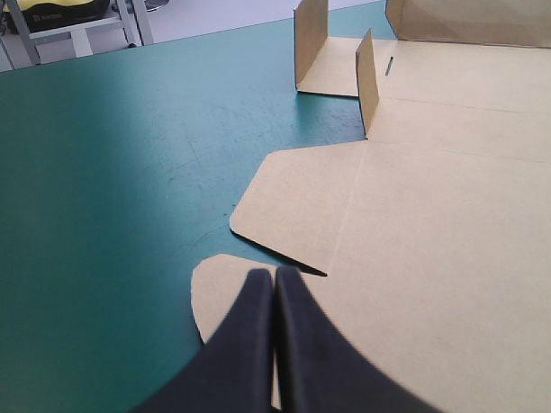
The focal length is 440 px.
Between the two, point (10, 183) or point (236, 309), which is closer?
point (236, 309)

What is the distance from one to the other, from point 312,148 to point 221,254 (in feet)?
0.528

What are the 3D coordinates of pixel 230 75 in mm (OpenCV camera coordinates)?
(-62, -181, 602)

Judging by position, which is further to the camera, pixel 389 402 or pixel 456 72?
pixel 456 72

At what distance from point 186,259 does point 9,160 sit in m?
0.259

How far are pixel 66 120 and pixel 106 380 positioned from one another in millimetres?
360

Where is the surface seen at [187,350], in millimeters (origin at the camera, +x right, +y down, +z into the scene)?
(-56, 92, 292)

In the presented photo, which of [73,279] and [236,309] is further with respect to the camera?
[73,279]

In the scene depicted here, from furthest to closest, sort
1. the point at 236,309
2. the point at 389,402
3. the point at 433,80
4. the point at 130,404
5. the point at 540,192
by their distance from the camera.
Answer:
1. the point at 433,80
2. the point at 540,192
3. the point at 130,404
4. the point at 236,309
5. the point at 389,402

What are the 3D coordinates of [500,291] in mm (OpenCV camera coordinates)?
(154, 59, 314)

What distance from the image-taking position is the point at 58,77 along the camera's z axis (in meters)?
0.628

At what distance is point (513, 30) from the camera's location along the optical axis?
0.599 m

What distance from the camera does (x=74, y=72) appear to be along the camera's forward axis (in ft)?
2.098

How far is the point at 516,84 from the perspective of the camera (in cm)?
52.6

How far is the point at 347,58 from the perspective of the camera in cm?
61.6

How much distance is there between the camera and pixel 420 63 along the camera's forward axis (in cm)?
57.9

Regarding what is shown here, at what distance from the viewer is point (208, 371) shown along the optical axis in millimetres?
73

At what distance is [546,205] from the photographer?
0.374 metres

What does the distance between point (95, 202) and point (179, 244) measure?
4.11 inches

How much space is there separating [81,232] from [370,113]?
310 mm

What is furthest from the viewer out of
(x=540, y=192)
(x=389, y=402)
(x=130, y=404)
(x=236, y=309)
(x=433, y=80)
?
(x=433, y=80)

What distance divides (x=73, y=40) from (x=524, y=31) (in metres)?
1.477

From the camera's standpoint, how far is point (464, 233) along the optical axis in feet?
1.160
